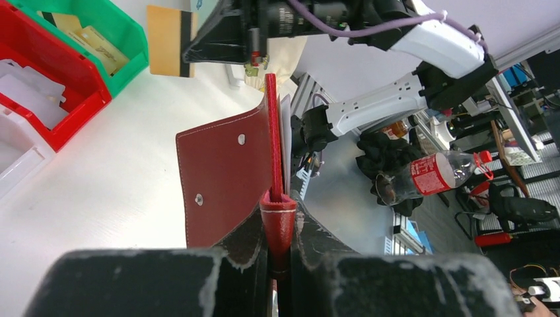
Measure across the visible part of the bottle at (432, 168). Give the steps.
Real span ~ 10.2 cm
Edges: (429, 156), (439, 192)
Span in the image = sqrt((439 - 429)**2 + (192 - 156)**2) = 37 px
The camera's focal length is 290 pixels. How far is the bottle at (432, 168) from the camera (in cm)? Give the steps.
Depth = focal length * real span / span in the image = 290 * 10.2 / 37 = 79.9 cm
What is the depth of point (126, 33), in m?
0.490
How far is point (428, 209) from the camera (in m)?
3.227
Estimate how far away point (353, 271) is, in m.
0.033
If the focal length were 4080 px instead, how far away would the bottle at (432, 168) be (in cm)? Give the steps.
Depth = focal length * real span / span in the image = 4080 * 10.2 / 37 = 1124.8 cm
